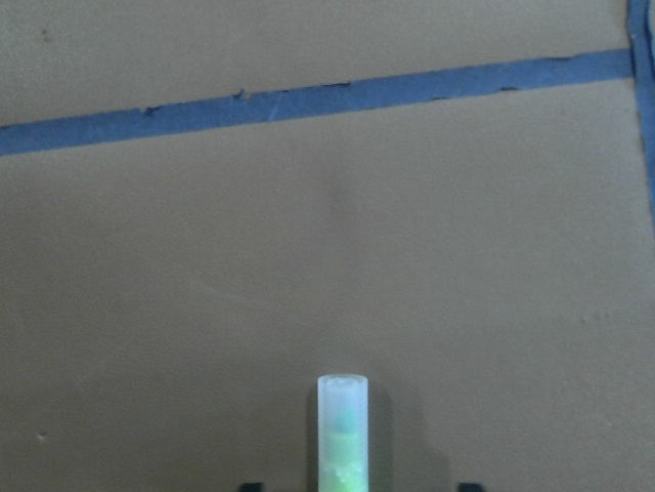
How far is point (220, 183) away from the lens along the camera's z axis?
15.8cm

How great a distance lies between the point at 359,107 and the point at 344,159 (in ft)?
0.06

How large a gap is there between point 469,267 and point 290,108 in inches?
3.13

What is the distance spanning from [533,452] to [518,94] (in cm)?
11.9

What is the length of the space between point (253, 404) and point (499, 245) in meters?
0.10

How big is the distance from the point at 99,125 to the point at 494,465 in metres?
0.17

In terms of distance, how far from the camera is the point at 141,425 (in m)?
0.16

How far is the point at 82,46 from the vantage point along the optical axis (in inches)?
6.22

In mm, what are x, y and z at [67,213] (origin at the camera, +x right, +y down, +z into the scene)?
(-86, -12, 157)

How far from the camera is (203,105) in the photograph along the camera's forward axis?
0.519 feet

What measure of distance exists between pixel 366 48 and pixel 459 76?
32 millimetres

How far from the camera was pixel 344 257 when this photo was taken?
158mm

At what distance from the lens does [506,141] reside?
15.9 centimetres

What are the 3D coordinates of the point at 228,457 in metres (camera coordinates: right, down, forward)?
(-0.032, 0.068, 0.156)

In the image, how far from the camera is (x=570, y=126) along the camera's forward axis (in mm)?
160

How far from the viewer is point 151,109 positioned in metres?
0.16

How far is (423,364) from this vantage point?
6.19 inches

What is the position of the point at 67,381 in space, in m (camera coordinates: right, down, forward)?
(-0.086, 0.044, 0.156)
